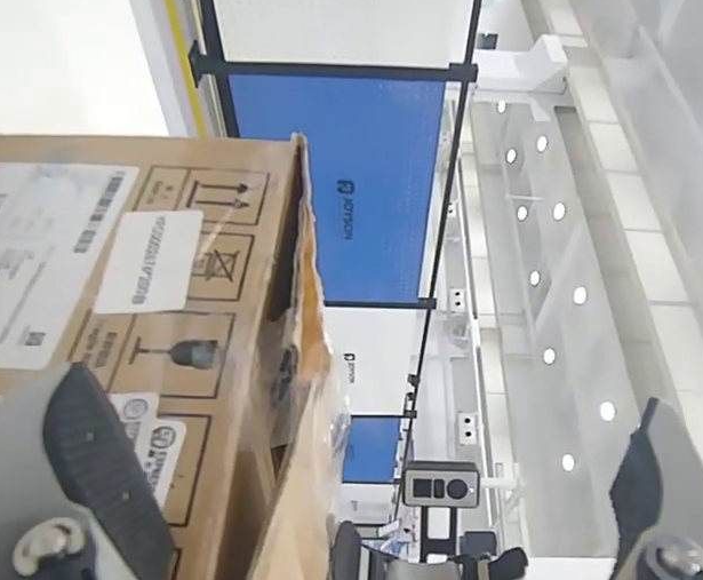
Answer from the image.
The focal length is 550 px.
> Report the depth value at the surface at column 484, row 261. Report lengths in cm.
approximately 723.5 centimetres
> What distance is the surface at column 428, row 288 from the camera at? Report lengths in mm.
approximately 3284 millimetres
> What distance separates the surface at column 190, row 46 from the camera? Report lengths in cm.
approximately 235.3 centimetres
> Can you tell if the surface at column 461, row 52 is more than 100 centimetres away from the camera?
yes
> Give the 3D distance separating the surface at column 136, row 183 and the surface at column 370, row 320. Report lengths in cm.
approximately 327.8 centimetres
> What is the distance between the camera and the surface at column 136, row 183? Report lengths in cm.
approximately 23.1 centimetres
